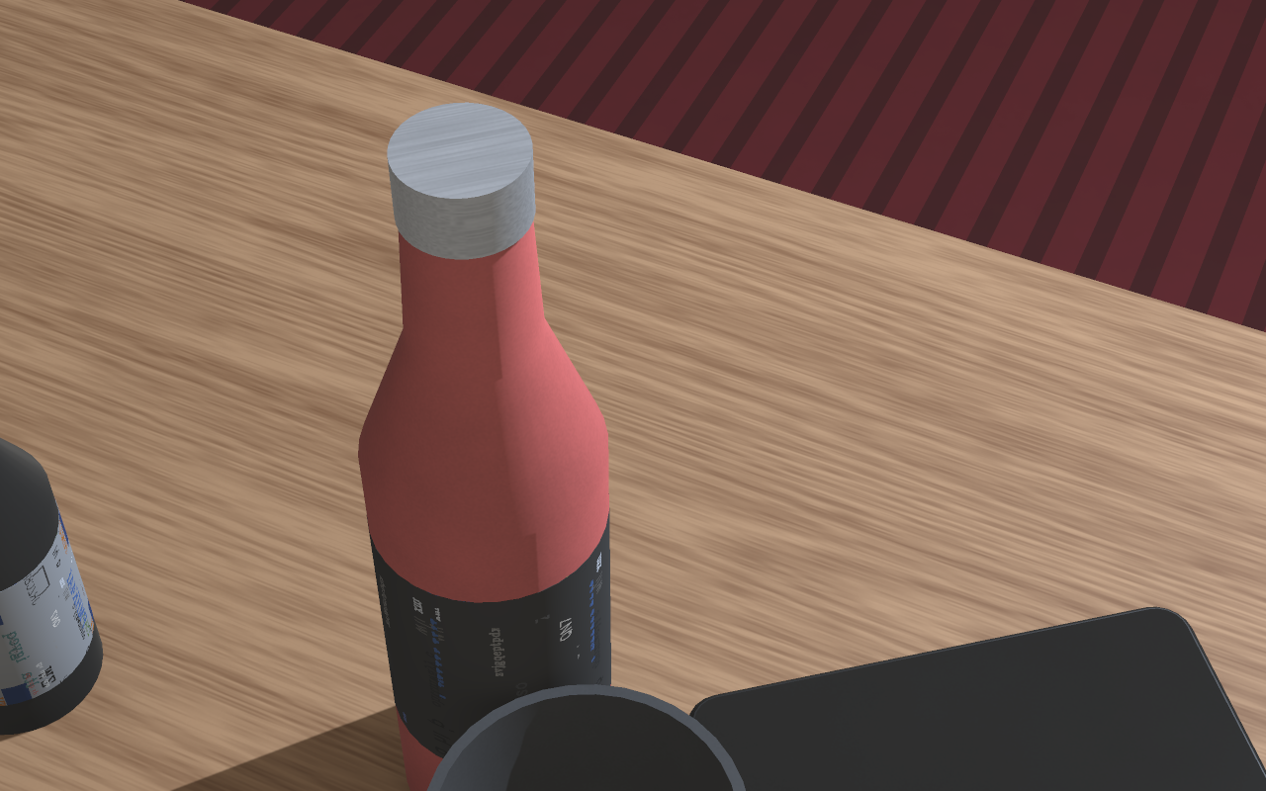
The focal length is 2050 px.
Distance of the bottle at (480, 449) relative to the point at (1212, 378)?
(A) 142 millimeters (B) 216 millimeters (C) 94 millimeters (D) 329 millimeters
D
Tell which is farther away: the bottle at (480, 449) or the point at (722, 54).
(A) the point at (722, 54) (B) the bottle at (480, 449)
A
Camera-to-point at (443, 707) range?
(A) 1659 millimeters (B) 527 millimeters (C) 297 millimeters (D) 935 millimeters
B
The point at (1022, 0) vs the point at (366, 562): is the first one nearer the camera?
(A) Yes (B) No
B
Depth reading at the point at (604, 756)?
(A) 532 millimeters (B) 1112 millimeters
A
